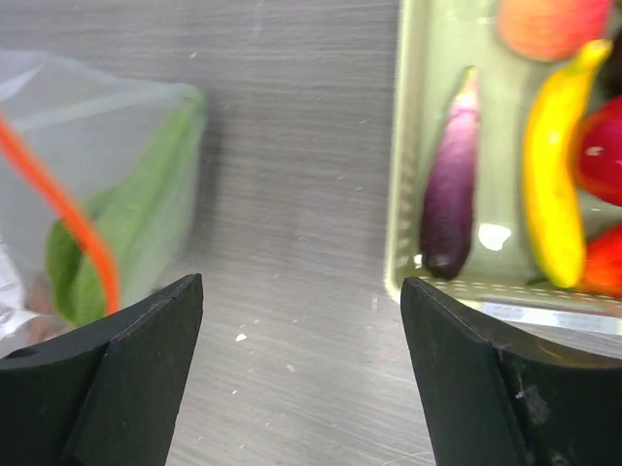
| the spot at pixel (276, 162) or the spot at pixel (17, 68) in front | The spot at pixel (276, 162). |
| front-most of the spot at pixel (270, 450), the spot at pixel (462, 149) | The spot at pixel (462, 149). |
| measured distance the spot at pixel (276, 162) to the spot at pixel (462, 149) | 18.2 cm. |
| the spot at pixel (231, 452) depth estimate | 42.7 cm. |
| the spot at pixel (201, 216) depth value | 43.3 cm. |
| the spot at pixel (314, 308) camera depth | 38.9 cm. |
